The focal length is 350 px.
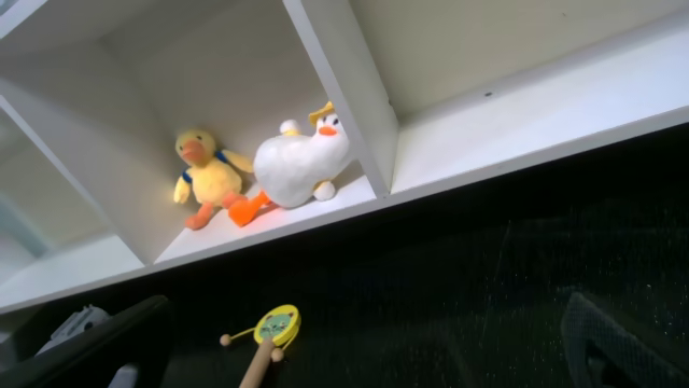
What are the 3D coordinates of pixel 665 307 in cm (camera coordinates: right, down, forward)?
(20.6, 7.0, 22.4)

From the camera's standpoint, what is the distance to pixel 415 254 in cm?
36.8

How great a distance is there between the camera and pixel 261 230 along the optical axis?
37.3 cm

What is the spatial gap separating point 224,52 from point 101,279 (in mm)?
340

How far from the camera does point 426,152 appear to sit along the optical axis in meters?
0.36

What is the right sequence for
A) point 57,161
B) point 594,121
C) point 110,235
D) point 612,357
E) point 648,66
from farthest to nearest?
point 110,235
point 57,161
point 648,66
point 594,121
point 612,357

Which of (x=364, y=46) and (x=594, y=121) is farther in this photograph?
(x=364, y=46)

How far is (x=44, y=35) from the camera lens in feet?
1.16

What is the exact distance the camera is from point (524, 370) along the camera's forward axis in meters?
0.23

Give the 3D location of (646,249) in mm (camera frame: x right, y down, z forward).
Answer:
(227, 39, 261)

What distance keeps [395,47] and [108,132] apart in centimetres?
36.9

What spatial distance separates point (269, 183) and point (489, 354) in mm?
248

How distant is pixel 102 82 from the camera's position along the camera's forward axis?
1.452ft

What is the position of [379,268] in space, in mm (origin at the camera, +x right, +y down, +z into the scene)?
(39, 76, 375)

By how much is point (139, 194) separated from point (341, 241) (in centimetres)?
26.5

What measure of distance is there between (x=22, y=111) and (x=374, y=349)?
417mm

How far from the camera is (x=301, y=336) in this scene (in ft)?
1.12

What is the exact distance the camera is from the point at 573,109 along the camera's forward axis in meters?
0.30

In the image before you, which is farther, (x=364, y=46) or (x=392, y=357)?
(x=364, y=46)

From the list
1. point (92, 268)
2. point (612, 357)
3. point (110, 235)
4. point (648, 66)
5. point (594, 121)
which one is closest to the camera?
point (612, 357)

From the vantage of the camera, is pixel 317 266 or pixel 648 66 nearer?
pixel 648 66

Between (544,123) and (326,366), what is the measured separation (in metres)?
0.28

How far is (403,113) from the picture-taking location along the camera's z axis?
476mm
